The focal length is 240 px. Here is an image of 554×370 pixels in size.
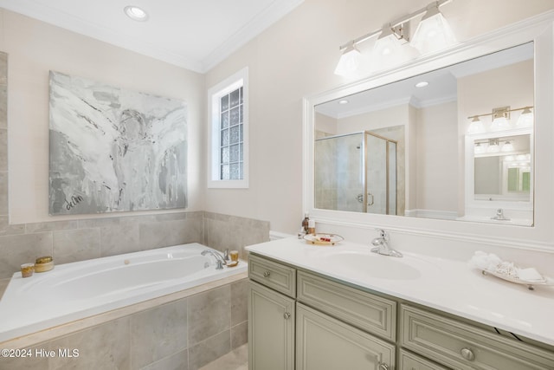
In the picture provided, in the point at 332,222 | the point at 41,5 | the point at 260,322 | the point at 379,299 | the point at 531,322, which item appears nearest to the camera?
the point at 531,322

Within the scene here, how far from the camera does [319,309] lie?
3.54 feet

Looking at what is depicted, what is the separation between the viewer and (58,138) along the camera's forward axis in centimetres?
208

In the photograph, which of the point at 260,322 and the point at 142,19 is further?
the point at 142,19

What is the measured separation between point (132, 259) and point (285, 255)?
1.85m

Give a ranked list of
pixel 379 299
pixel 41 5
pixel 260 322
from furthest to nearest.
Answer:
pixel 41 5
pixel 260 322
pixel 379 299

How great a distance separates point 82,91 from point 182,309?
6.93 ft

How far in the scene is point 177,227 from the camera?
281 centimetres

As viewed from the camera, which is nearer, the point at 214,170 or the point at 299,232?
the point at 299,232

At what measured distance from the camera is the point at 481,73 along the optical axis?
1.10m

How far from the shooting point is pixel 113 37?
235 cm

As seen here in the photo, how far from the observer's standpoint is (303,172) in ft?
5.94

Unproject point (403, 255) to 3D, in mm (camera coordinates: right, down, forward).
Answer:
(669, 370, 1266)

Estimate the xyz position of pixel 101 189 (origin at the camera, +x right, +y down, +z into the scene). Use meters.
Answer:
(-1.68, 0.04, 2.30)

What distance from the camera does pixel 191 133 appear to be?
2932mm

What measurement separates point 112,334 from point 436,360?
5.36 feet

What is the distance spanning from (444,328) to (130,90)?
299cm

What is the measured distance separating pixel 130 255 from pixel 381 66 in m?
2.71

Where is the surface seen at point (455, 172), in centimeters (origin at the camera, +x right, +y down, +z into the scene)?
(88, -6, 118)

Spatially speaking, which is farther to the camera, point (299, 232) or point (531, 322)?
point (299, 232)

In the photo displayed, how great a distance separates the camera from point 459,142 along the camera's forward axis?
117 centimetres

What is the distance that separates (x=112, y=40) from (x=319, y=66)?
6.89ft

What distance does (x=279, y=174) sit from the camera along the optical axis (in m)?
2.02
